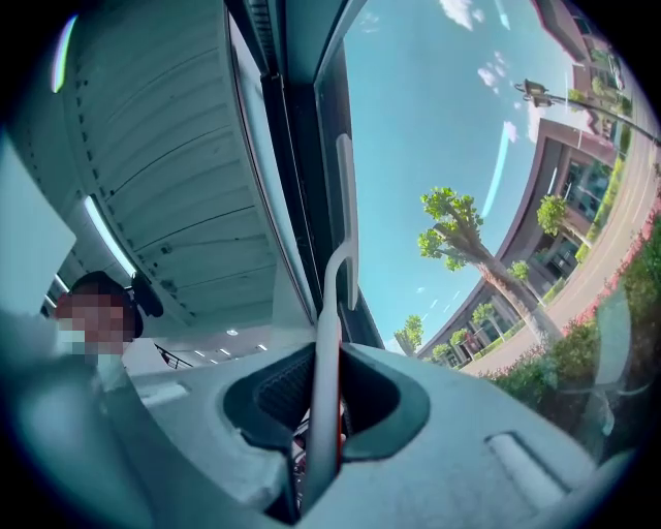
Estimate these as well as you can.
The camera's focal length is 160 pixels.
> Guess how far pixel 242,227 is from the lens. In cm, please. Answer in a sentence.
In this image, the depth of pixel 242,227 is roughly 133.1 cm.
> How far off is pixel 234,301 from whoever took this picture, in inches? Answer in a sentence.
Along the camera's viewing axis, pixel 234,301 is 74.9 in out.
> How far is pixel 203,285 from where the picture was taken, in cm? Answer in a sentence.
The distance between the lens and pixel 203,285 is 163.5 cm.
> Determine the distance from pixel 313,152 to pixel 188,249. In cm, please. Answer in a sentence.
distance from pixel 313,152 to pixel 188,249 is roughly 178.9 cm
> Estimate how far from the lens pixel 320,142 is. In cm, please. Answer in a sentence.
The z-distance from the camera to pixel 320,142 is 29.4 cm.
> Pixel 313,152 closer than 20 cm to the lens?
no
